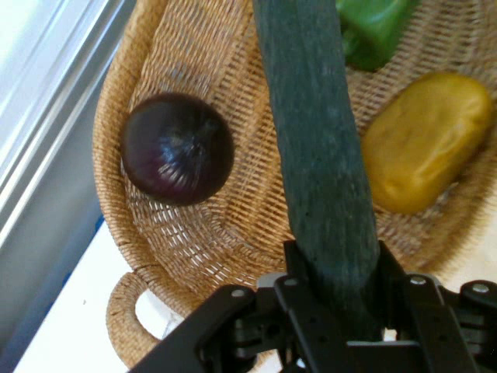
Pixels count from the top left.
- How much distance separates the camera from the purple vegetable? [millimetres] Roughly is fine.
- 308 millimeters
- i need the depth for the pepper at (418, 144)
[millimetres] Roughly is fine.
- 281 millimeters
- Jaw opening for the purple vegetable? [millimetres] Roughly is fine.
- 77 millimeters
